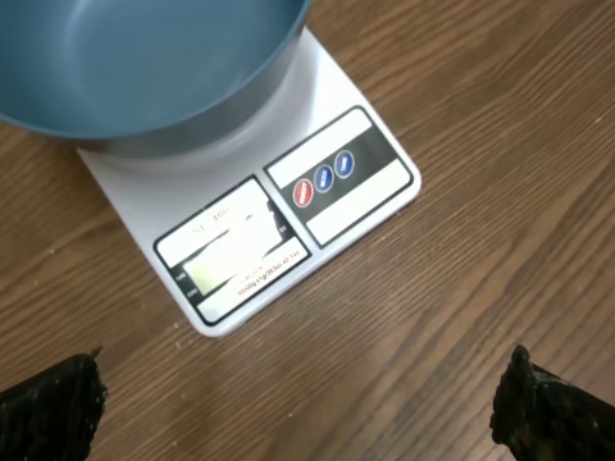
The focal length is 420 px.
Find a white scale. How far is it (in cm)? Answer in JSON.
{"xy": [244, 210], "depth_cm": 22.9}
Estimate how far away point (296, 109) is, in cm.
23.9
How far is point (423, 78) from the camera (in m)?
0.268
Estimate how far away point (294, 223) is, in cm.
23.1
